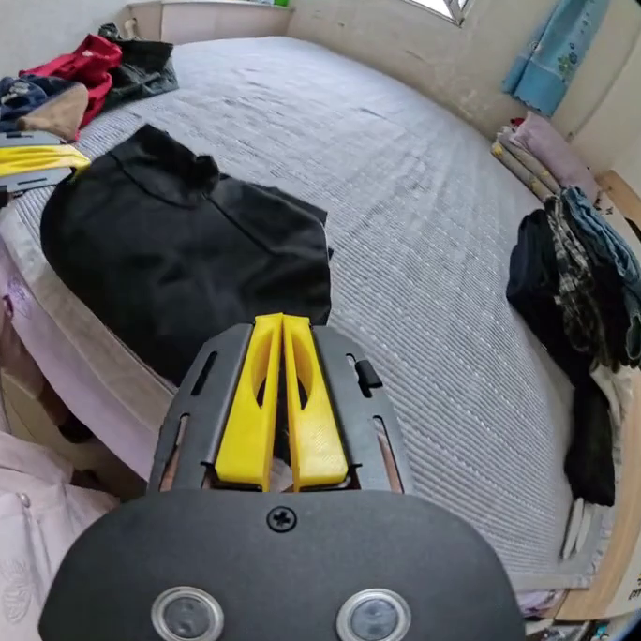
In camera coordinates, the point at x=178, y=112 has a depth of 42.9 cm.
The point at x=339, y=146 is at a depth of 53.8 cm.
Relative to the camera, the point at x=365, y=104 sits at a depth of 77.8 cm.
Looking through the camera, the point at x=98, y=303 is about 21.8 cm away.
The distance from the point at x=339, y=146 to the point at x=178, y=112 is 38.7 cm.
